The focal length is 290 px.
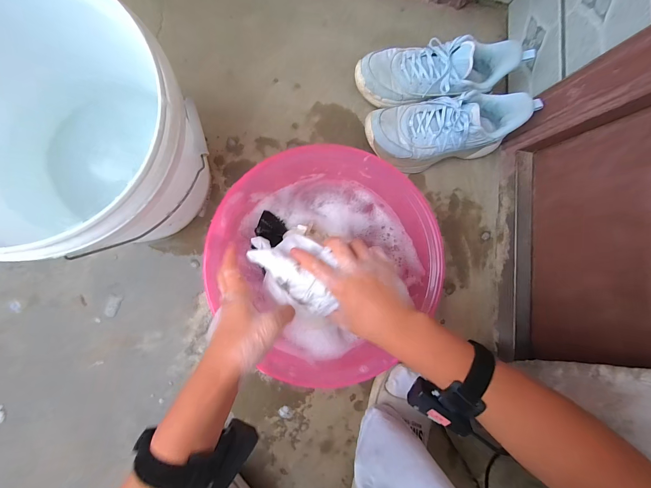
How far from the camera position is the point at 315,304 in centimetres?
35.9

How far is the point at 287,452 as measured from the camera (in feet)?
1.651

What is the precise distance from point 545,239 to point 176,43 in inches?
28.89

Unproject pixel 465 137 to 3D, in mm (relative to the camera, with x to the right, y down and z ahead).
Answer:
(241, -185, 492)

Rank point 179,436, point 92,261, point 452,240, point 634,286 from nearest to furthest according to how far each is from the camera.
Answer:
1. point 179,436
2. point 634,286
3. point 92,261
4. point 452,240

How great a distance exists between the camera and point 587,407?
13.66 inches

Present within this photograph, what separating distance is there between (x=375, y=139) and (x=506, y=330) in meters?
0.439

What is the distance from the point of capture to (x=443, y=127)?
1.627 feet

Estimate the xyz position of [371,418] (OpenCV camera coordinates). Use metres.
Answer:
(0.072, 0.274, 0.449)

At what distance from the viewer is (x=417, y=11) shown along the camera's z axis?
22.89 inches

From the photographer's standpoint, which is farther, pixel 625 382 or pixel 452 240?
pixel 452 240

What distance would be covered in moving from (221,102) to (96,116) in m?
0.187

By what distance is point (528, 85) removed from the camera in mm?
530

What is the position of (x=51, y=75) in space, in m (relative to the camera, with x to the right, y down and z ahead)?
(-0.359, -0.222, 0.375)

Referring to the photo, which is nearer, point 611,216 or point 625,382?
point 625,382

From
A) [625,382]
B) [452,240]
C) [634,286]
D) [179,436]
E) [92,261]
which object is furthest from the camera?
[452,240]

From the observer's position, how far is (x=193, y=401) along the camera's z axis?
0.833 ft

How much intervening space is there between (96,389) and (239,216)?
367mm

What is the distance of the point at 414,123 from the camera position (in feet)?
1.650

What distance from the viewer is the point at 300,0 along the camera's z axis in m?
0.531

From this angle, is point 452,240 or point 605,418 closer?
point 605,418

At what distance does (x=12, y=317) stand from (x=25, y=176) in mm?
234

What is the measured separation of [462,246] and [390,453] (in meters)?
0.387
